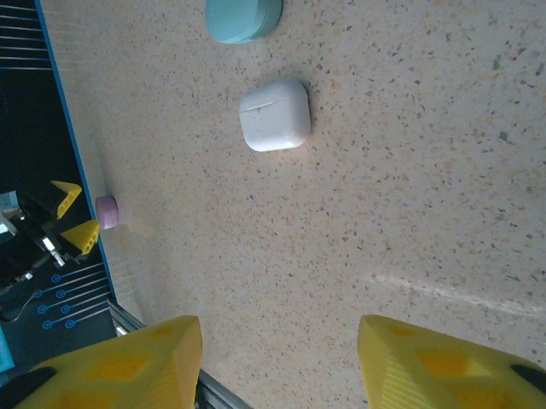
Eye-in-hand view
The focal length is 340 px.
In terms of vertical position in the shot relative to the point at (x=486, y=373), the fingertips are further up.
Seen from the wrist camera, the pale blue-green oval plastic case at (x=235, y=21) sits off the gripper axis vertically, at 3 inches up.
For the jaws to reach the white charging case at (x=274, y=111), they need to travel 0 inches to the left, 1 inch up and 6 inches forward.
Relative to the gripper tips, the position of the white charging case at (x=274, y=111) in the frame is higher.
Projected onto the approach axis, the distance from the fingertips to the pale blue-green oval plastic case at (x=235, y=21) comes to 7 inches.
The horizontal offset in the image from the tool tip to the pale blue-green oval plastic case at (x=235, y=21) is 1 inch to the left.
